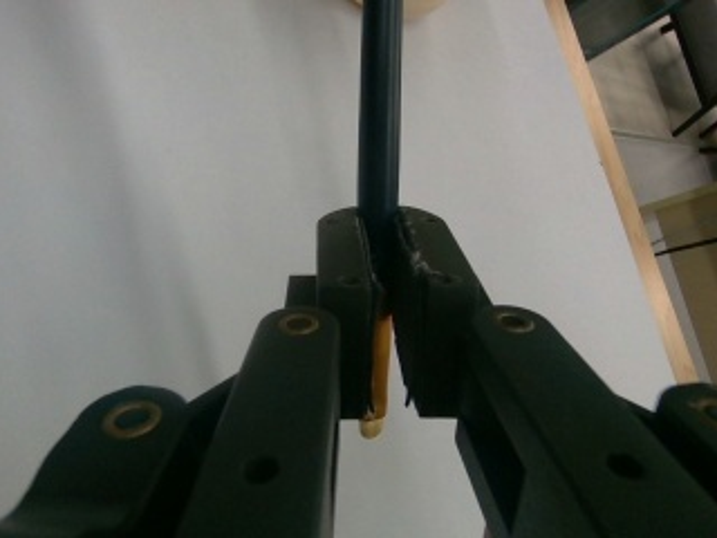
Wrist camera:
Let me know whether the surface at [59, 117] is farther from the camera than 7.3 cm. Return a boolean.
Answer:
True
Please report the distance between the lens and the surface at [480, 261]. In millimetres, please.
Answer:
244 mm
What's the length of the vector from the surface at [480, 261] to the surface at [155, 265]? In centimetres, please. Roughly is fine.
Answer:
16 cm
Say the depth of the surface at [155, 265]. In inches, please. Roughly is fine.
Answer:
6 in
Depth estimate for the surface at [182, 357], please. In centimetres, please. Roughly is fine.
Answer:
14 cm
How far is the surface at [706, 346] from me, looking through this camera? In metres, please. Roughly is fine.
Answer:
1.33 m
